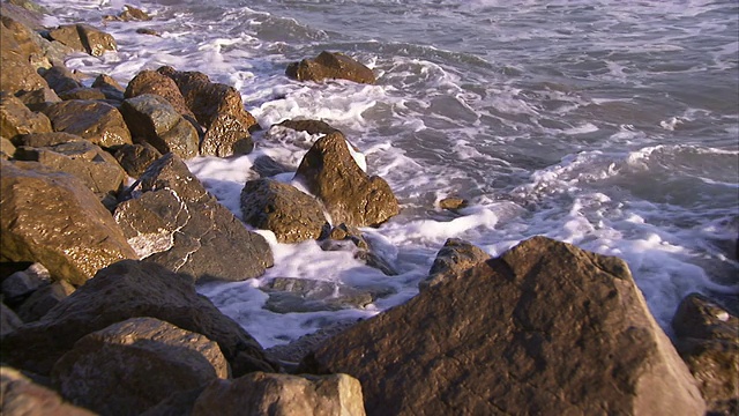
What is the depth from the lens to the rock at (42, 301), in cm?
352.5
